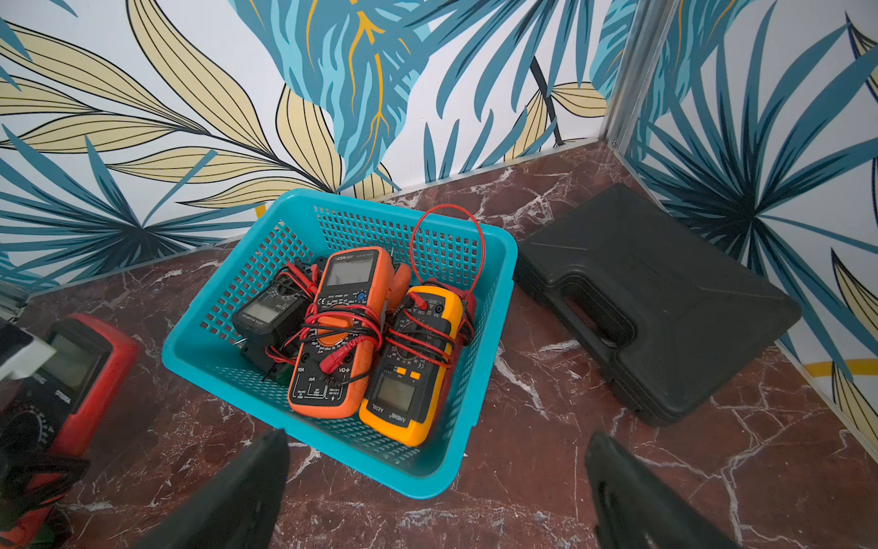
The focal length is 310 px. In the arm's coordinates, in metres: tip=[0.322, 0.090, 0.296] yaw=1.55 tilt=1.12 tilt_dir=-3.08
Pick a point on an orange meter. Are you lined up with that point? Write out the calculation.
Orange meter: pixel (341, 332)
Going straight down, the gripper lands at: (476, 499)
Offset right in the picture ≈ -0.121 m
Offset up in the picture ≈ 0.125 m
Picture right, in the arm's axes = (cos(yaw), sin(yaw)) = (cos(1.55), sin(1.55)) = (0.021, 1.000)
Picture up, in the arm's axes = (-sin(yaw), cos(yaw)) = (-1.000, 0.021)
Move = offset right * picture right + offset up * picture up = -0.121 * (0.021, 1.000) + 0.125 * (-1.000, 0.021) = (-0.128, -0.118) m
Goal = tip + move = (0.322, 0.090) + (-0.128, -0.118) = (0.194, -0.028) m
Distance to move = sqrt((-0.128)^2 + (-0.118)^2) = 0.174 m
Lined up (within 0.02 m)? 0.174 >= 0.02, so no
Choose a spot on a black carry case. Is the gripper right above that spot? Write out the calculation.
Black carry case: pixel (666, 305)
Going straight down, the gripper lands at: (476, 499)
Offset right in the picture ≈ 0.217 m
Offset up in the picture ≈ 0.157 m
Picture right, in the arm's axes = (cos(yaw), sin(yaw)) = (cos(1.55), sin(1.55)) = (0.021, 1.000)
Picture up, in the arm's axes = (-sin(yaw), cos(yaw)) = (-1.000, 0.021)
Move = offset right * picture right + offset up * picture up = 0.217 * (0.021, 1.000) + 0.157 * (-1.000, 0.021) = (-0.152, 0.220) m
Goal = tip + move = (0.322, 0.090) + (-0.152, 0.220) = (0.170, 0.310) m
Distance to move = sqrt((-0.152)^2 + 0.220^2) = 0.267 m
Lined up (within 0.02 m)? 0.267 >= 0.02, so no
